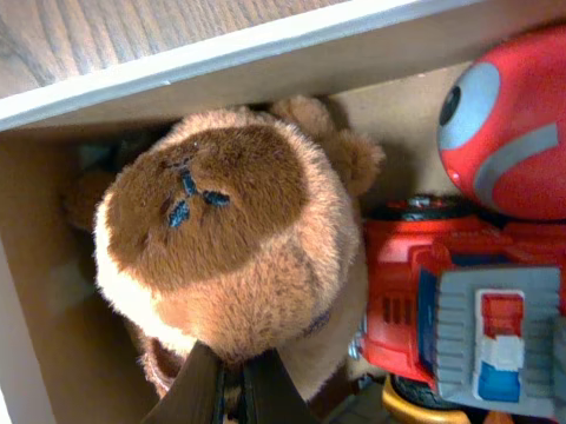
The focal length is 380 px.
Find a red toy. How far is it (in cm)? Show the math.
Position in the image: (526, 110)
Edges: (525, 35), (525, 218)
Apparent size = 218 − 35 = 183 px
True size ≈ 5.4 cm
Depth = focal length × true size ÷ apparent size = 380 × 5.4 ÷ 183 = 11.2 cm
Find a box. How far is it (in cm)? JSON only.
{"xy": [131, 95], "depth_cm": 8.1}
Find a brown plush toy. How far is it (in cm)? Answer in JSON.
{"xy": [230, 254], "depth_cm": 8.6}
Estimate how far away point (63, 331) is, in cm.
10.2
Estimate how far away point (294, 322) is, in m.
0.083
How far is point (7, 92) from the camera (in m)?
0.174
